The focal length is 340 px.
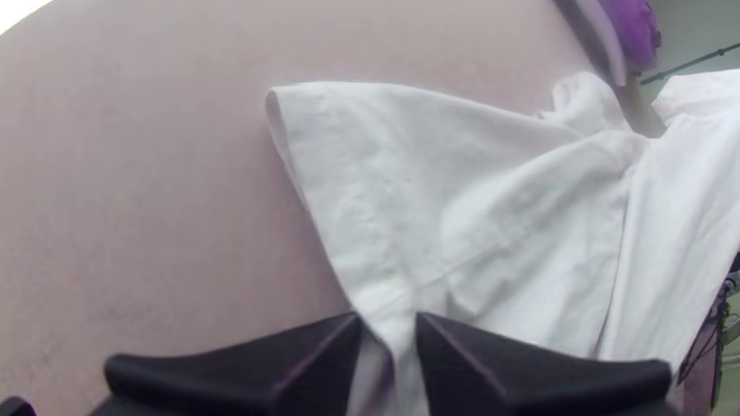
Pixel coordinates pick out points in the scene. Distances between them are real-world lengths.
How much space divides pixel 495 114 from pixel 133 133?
0.171 metres

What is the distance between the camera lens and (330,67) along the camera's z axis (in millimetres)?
148

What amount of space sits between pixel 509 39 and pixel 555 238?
171mm

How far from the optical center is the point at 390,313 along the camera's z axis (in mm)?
113

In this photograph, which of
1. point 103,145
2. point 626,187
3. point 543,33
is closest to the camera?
point 103,145

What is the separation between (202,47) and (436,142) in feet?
0.369

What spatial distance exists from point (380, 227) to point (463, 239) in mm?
42

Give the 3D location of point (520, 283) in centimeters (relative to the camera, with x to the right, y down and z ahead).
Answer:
(7.5, 3.7, 15.6)

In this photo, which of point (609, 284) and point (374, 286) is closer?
point (374, 286)

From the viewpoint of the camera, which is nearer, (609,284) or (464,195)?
(464,195)

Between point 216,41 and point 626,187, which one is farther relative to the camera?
point 626,187

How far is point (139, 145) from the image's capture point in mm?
101

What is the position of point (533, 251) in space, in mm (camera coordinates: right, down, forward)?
(86, 22, 164)

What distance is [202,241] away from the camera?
0.106 meters

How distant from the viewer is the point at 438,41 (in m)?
0.191

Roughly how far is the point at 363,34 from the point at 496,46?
0.121 m

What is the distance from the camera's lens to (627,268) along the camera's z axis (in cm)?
19.2

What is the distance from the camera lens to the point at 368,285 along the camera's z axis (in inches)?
4.58

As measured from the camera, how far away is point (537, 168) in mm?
175

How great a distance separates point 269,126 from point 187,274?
2.46 inches

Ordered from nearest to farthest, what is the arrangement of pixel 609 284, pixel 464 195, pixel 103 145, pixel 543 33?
pixel 103 145, pixel 464 195, pixel 609 284, pixel 543 33

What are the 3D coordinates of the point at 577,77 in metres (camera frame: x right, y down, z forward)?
(0.198, -0.131, 0.270)

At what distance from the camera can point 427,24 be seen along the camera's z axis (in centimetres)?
19.1
